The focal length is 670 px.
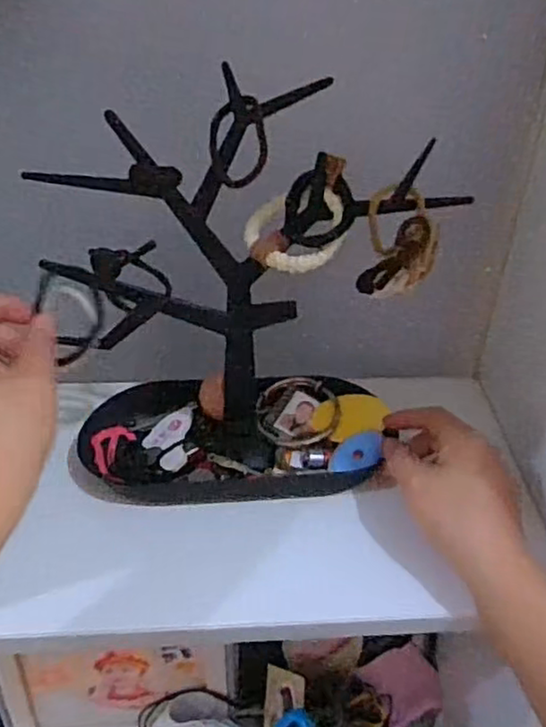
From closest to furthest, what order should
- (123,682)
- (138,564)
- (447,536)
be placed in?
(447,536)
(138,564)
(123,682)

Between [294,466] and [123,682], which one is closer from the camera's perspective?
[294,466]

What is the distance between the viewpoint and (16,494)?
13.23 inches

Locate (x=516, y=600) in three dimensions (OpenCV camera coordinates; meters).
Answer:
(0.136, 0.133, 0.357)

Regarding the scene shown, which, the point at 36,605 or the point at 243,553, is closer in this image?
the point at 36,605

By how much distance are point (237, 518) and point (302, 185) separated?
0.224 metres

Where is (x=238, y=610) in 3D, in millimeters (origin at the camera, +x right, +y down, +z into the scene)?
(-22, 158, 413)

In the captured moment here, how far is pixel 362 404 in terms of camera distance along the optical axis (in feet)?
1.660

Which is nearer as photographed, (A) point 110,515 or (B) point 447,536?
(B) point 447,536

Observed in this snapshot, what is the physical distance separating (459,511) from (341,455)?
109 millimetres

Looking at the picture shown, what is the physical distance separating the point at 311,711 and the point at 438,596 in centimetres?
34.3

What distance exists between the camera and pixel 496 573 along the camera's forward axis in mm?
365

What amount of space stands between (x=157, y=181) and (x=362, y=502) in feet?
0.817

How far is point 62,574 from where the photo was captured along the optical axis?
1.348 ft

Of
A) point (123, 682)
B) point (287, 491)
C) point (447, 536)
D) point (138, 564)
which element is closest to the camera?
point (447, 536)

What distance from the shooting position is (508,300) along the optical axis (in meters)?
0.464

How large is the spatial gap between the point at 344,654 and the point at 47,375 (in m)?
0.527

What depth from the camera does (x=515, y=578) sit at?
1.177 ft

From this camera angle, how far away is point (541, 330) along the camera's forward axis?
440mm

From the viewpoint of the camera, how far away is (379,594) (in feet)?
1.348

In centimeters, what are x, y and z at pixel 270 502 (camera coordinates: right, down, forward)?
(-0.1, 10.0, 47.2)

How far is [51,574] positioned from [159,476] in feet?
0.327

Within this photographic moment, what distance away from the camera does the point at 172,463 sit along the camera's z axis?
0.479 meters
